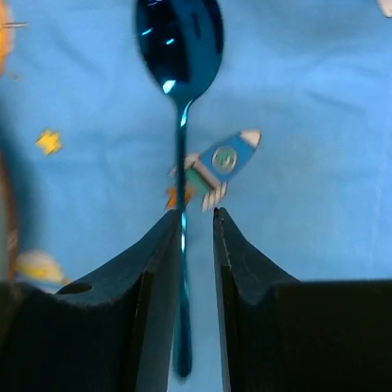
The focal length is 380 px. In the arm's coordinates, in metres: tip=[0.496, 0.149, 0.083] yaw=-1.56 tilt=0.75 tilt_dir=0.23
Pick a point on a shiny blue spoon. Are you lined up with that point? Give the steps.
Shiny blue spoon: at (181, 28)
Where the gripper would land if lowered vertically: (214, 196)
Offset right in the image ~ -0.009 m
Offset up in the image ~ 0.076 m
Image right, in the arm's axes = (cos(yaw), sin(yaw)) = (cos(-1.56), sin(-1.56)) = (0.011, -1.000)
Image up, in the arm's axes = (-sin(yaw), cos(yaw)) = (1.000, 0.011)
Move = offset right * image right + offset up * image up = -0.009 * (0.011, -1.000) + 0.076 * (1.000, 0.011) = (0.076, 0.010) m
Target = tip + move = (0.496, 0.149) + (0.076, 0.010) = (0.572, 0.159) m
Length of the move = sqrt(0.076**2 + 0.010**2) = 0.077 m
Lined up (within 0.02 m)? 0.077 >= 0.02, so no
